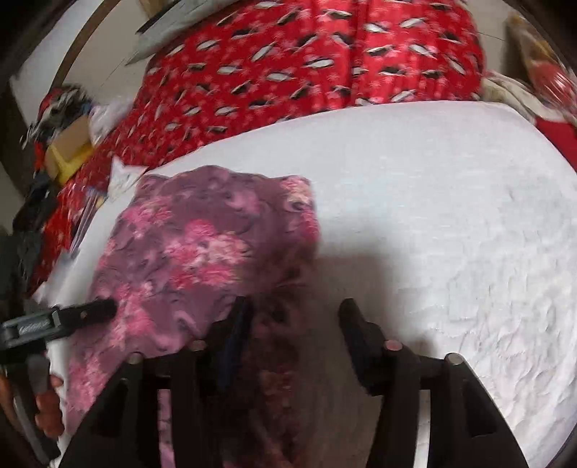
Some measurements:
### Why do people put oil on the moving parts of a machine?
Oil reduces friction, so the parts move smoothly and wear out more slowly.

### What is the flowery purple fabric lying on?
A white padded-looking surface

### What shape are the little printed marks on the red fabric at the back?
Leaf- or feather-like ovals

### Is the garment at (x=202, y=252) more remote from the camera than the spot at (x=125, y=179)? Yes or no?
no

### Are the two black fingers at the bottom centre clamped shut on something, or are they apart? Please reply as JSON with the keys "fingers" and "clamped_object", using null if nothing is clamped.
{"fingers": "apart", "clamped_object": null}

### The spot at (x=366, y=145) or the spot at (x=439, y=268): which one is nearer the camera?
the spot at (x=439, y=268)

